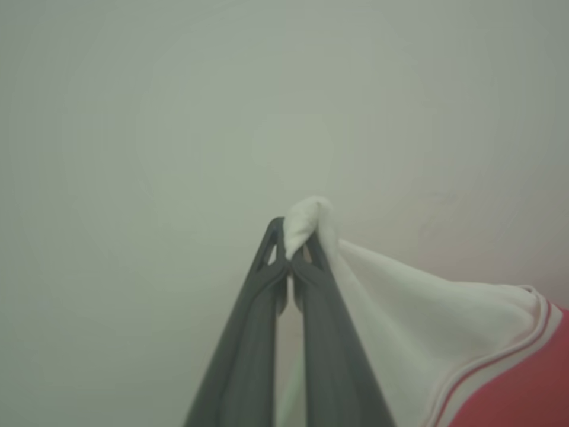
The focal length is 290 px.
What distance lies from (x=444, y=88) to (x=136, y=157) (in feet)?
0.829

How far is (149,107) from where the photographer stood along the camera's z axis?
25.1 cm

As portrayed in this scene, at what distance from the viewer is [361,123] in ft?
0.738

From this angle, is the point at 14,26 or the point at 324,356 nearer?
the point at 324,356

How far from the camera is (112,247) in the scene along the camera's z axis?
0.848 feet

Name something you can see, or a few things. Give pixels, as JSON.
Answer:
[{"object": "white sleeve", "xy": [417, 308]}]

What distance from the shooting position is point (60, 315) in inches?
11.01

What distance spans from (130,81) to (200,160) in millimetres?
101

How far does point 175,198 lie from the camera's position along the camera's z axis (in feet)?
0.801

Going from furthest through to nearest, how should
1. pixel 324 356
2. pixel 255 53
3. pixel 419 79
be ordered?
pixel 255 53
pixel 419 79
pixel 324 356

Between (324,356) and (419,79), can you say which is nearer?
(324,356)

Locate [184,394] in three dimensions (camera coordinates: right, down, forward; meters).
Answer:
(-0.100, 0.180, 0.299)

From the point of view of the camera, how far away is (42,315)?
0.920 ft

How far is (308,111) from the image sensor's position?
8.87 inches

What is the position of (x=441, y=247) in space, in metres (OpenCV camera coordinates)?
(0.136, 0.029, 0.244)

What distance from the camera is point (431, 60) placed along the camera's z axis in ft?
0.710

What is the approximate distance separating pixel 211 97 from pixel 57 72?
0.139m

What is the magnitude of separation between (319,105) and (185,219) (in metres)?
0.143
